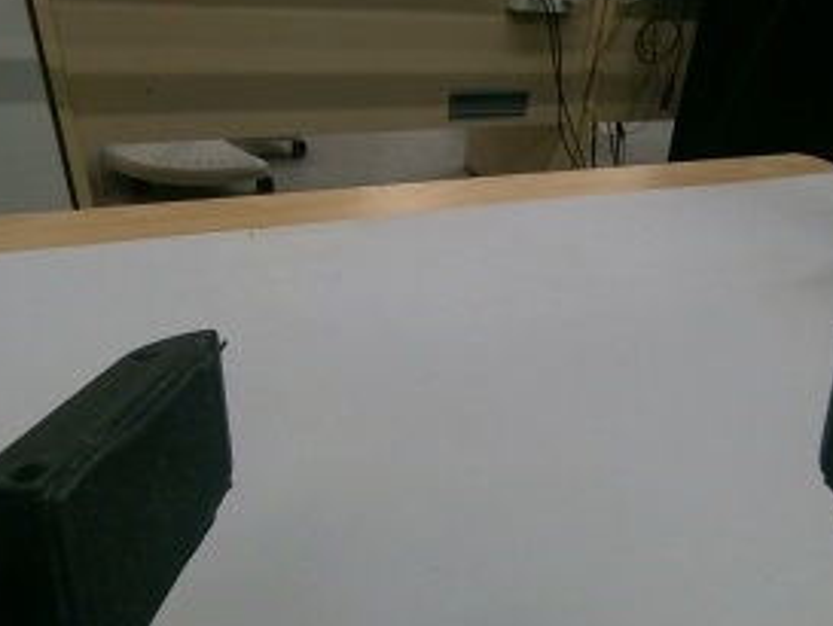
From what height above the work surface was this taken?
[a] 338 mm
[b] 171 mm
[b]

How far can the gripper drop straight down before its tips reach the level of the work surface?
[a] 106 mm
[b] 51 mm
[a]

